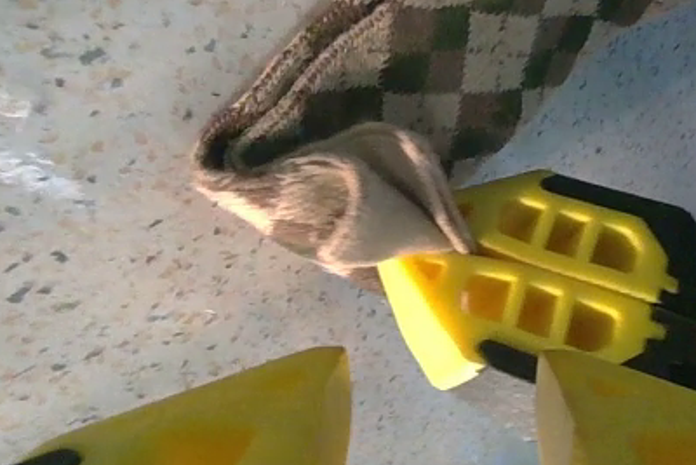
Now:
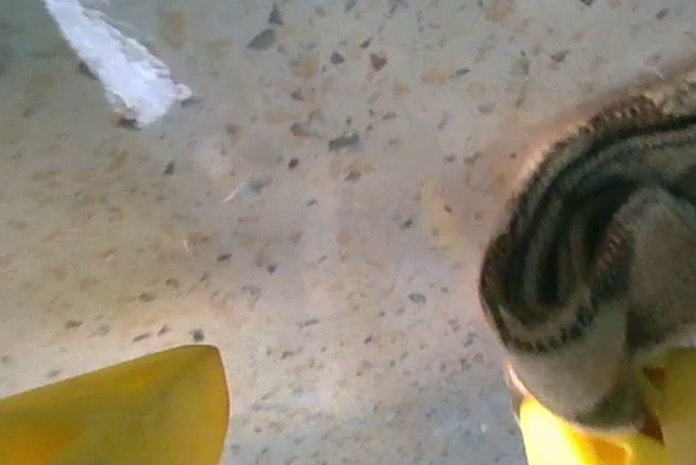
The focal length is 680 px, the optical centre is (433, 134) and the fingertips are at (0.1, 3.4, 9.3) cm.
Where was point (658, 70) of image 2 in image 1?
out of view
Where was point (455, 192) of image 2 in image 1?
[213, 78]
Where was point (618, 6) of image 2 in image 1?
out of view
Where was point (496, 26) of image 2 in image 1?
out of view
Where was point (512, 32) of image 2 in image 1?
out of view
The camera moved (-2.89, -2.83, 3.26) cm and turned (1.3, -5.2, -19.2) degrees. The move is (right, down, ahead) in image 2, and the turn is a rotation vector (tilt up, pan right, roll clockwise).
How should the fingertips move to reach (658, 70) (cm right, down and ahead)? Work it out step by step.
Same point in image 1: out of view, so can't triangulate
Estimated depth ≈ 9.9 cm
Right of the camera = (x - centre x) * depth / focal length = (658 - 433) * 9.9 / 680 = 3.3 cm
Down from the camera = (y - centre y) * depth / focal length = (70 - 134) * 9.9 / 680 = -0.9 cm
Offset = (right, down, depth) - fingertips = (3.3, -0.9, 9.9) - (0.1, 3.4, 9.3) = (3.2, -4.3, 0.6) cm
Between the fingers? no
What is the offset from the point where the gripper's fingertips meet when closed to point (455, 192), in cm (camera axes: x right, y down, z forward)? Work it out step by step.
Same point in image 1: (213, 78)
Lens distortion: small
Corrected for the turn = (213, 78) rotated by (-1.3, 5.2, 19.2) degrees = (306, 37)
Parallax in y = 37 - 192 = -155 px
Pixels from centre = 37 - 134 = -97 px
Depth = (focal length * move down - pixels from centre * move ahead) / parallax = (680 * (-2.83) - (-97) * 3.26) / (-155) = (-1924.4 - (-316.22)) / (-155) = -1608.18 / (-155) = 10.4 cm
Right of the camera = (x - centre x) * depth / focal length = (455 - 433) * 10.4 / 680 = 0.3 cm
Down from the camera = (y - centre y) * depth / focal length = (192 - 134) * 10.4 / 680 = 0.9 cm
Offset = (right, down, depth) - fingertips = (0.3, 0.9, 10.4) - (0.1, 3.4, 9.3) = (0.2, -2.5, 1.1) cm
Between the fingers? no
